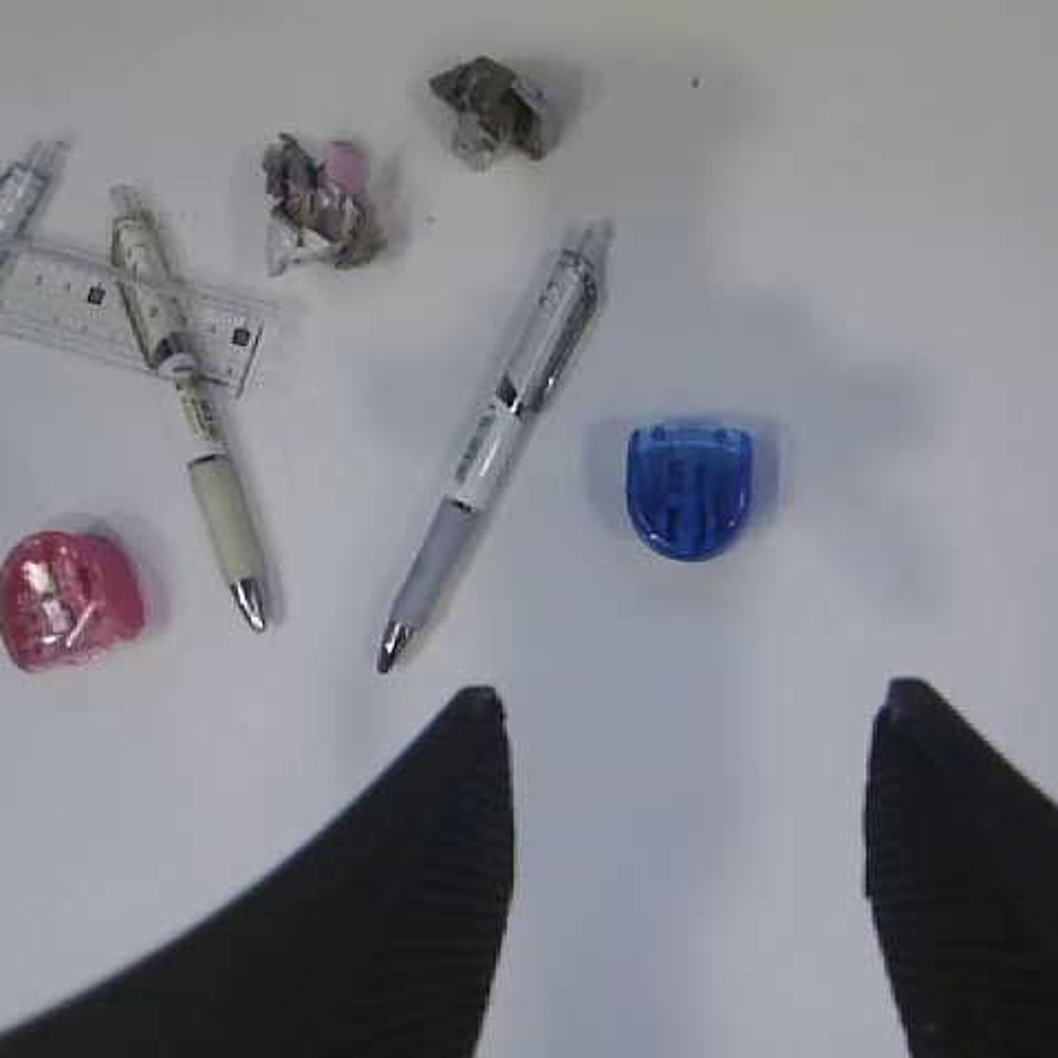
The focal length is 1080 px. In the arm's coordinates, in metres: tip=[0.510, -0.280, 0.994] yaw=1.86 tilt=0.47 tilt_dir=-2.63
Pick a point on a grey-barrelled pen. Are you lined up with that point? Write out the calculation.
Grey-barrelled pen: at (567, 303)
Going straight down, the gripper lands at: (744, 593)
Gap right in the picture: about -0.054 m
Gap up in the picture: about 0.088 m
Picture right, in the arm's axes = (cos(yaw), sin(yaw)) = (cos(1.86), sin(1.86)) = (-0.285, 0.958)
Picture up, in the arm's axes = (-sin(yaw), cos(yaw)) = (-0.958, -0.285)
Move = gap right * picture right + gap up * picture up = -0.054 * (-0.285, 0.958) + 0.088 * (-0.958, -0.285) = (-0.069, -0.077) m
New position = tip + move = (0.510, -0.280) + (-0.069, -0.077) = (0.441, -0.357) m
Distance to move = sqrt((-0.069)^2 + (-0.077)^2) = 0.103 m
Lined up (within 0.02 m)? 0.103 >= 0.02, so no
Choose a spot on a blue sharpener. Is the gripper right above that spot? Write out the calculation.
Blue sharpener: at (691, 468)
Going straight down, the gripper lands at: (744, 593)
Gap right in the picture: about -0.015 m
Gap up in the picture: about 0.037 m
Picture right, in the arm's axes = (cos(yaw), sin(yaw)) = (cos(1.86), sin(1.86)) = (-0.285, 0.958)
Picture up, in the arm's axes = (-sin(yaw), cos(yaw)) = (-0.958, -0.285)
Move = gap right * picture right + gap up * picture up = -0.015 * (-0.285, 0.958) + 0.037 * (-0.958, -0.285) = (-0.031, -0.025) m
New position = tip + move = (0.510, -0.280) + (-0.031, -0.025) = (0.479, -0.305) m
Distance to move = sqrt((-0.031)^2 + (-0.025)^2) = 0.040 m
Lined up (within 0.02 m)? 0.040 >= 0.02, so no
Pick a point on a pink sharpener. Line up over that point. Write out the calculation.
Pink sharpener: at (67, 585)
Going straight down, the gripper lands at: (744, 593)
Gap right in the picture: about -0.202 m
Gap up in the picture: about 0.004 m
Picture right, in the arm's axes = (cos(yaw), sin(yaw)) = (cos(1.86), sin(1.86)) = (-0.285, 0.958)
Picture up, in the arm's axes = (-sin(yaw), cos(yaw)) = (-0.958, -0.285)
Move = gap right * picture right + gap up * picture up = -0.202 * (-0.285, 0.958) + 0.004 * (-0.958, -0.285) = (0.054, -0.195) m
New position = tip + move = (0.510, -0.280) + (0.054, -0.195) = (0.564, -0.475) m
Distance to move = sqrt(0.054^2 + (-0.195)^2) = 0.202 m
Lined up before moving (within 0.02 m)? 0.202 >= 0.02, so no
